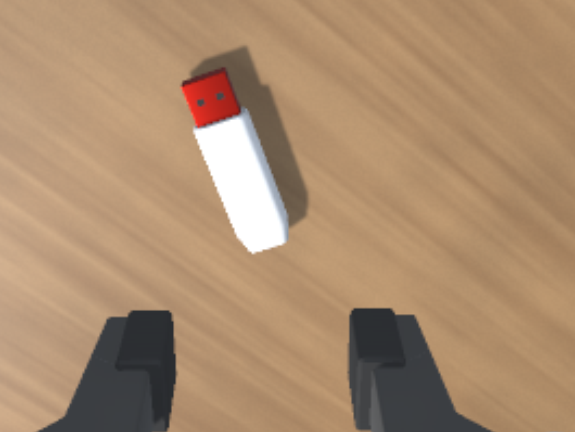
(1) Am I right that the spot at column 333, row 354 is closer to the camera than the USB stick at column 237, row 161, or not? (Y/N)
Solution: N
(2) Distance of the USB stick at column 237, row 161 relative to the spot at column 374, row 187?
Solution: 4.0 centimetres
(3) What's the camera's distance to the spot at column 224, row 311?
Solution: 26.6 centimetres
(4) How far off is the spot at column 387, row 255 from whoever took this picture?
Solution: 25.9 centimetres
